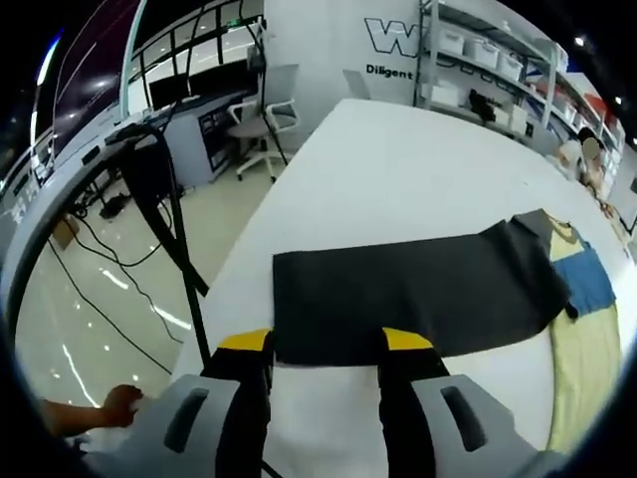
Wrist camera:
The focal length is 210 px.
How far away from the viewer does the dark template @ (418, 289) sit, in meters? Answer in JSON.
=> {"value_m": 0.152}
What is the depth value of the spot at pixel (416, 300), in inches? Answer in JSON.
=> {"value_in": 5.7}
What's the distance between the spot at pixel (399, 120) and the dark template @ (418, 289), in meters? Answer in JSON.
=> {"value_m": 0.540}
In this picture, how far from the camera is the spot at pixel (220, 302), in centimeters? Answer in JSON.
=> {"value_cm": 14.7}
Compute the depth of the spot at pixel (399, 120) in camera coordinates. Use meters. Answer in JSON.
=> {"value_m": 0.511}
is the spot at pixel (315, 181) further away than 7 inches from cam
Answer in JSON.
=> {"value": true}
